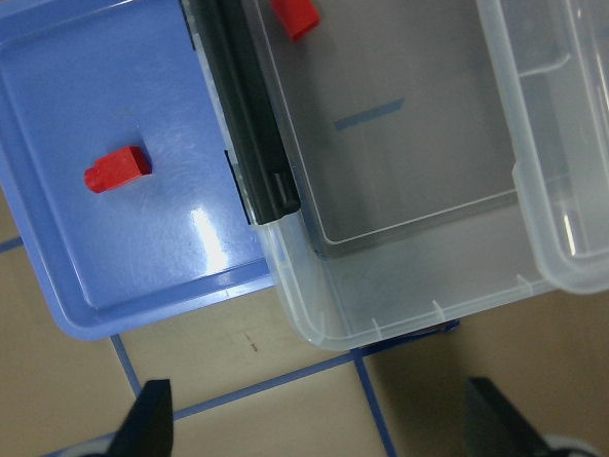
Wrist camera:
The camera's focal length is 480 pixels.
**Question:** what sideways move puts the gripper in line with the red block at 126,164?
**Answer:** left: 164 mm

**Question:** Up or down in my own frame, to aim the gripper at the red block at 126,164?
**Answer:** up

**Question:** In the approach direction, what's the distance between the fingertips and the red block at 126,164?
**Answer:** approx. 308 mm

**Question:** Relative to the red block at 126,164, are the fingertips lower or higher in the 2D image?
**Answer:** lower

